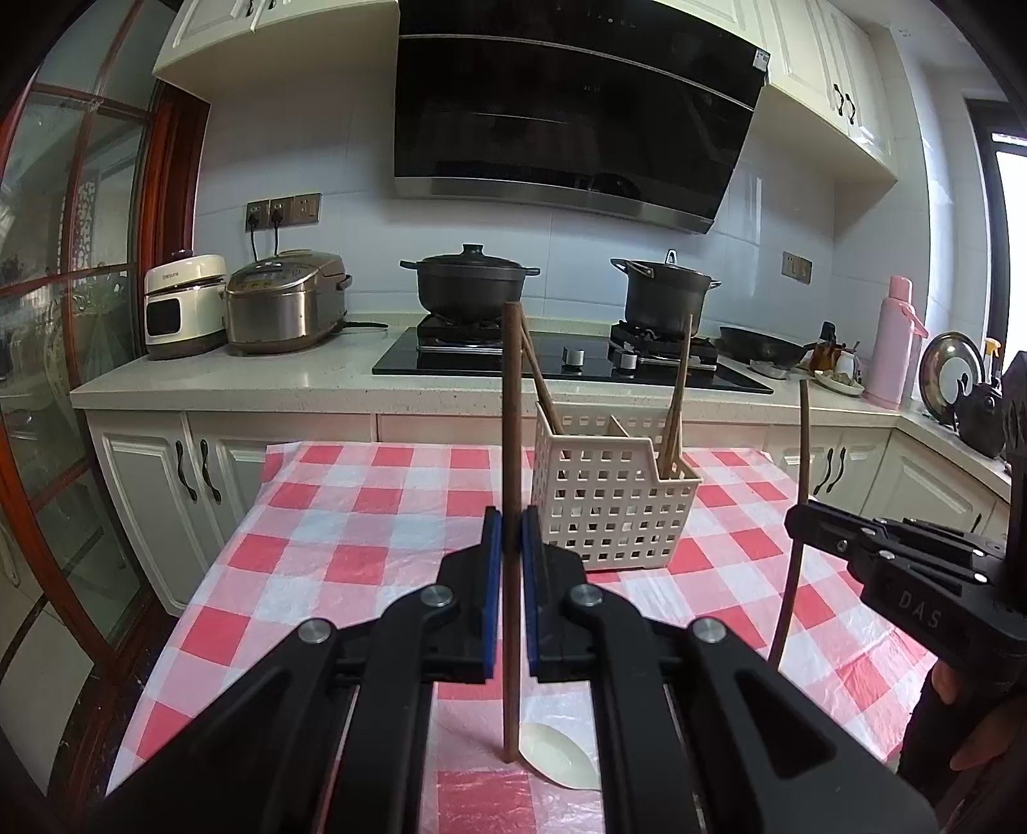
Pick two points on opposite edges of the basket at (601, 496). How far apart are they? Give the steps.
True size ≈ 15.8 cm
Opposite edges: (610, 569), (621, 407)
Size in pixels = √((621 − 610)² + (569 − 407)²) = 162 px
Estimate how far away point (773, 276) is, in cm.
114.2
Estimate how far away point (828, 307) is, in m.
1.199
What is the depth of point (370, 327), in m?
1.015
